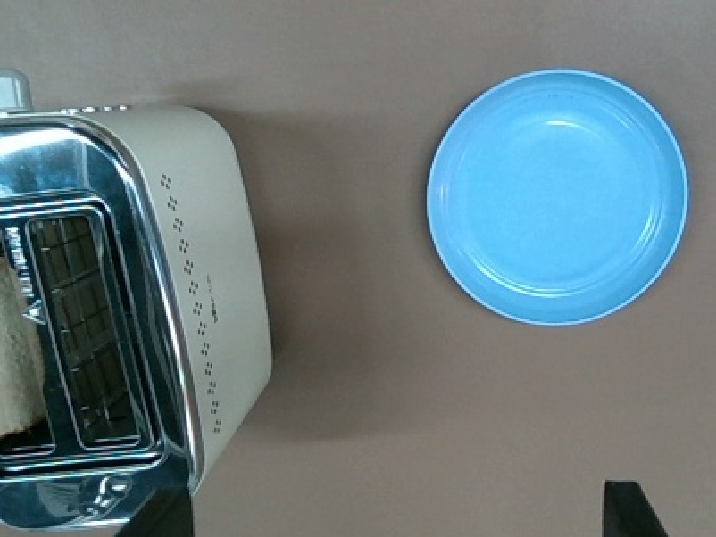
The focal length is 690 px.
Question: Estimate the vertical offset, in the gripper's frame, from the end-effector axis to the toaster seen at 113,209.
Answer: Up 5.8 centimeters.

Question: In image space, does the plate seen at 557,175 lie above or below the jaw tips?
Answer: Above.

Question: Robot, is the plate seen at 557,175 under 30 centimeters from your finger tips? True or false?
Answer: False.

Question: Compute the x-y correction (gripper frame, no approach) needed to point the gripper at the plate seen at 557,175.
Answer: Right 9.6 centimeters, then up 7.6 centimeters.

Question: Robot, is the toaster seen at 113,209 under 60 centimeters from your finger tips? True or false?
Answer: True.

